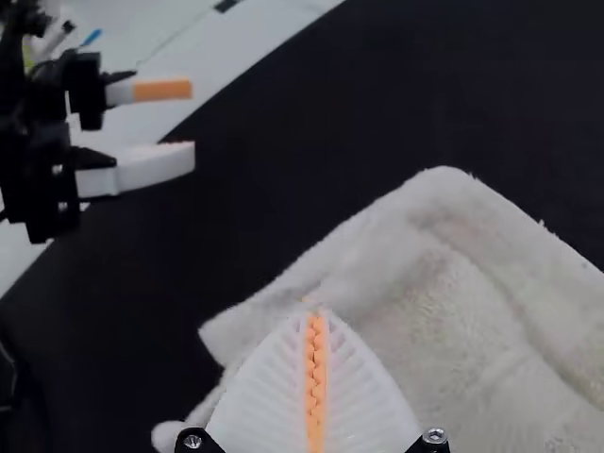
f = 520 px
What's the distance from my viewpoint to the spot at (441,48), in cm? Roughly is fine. 30 centimetres
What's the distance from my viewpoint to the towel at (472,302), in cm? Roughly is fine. 20 centimetres
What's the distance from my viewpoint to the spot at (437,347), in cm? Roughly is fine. 20 centimetres
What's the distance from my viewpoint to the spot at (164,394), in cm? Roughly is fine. 24 centimetres
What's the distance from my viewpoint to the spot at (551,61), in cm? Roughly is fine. 25 centimetres
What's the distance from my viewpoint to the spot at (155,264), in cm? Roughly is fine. 31 centimetres
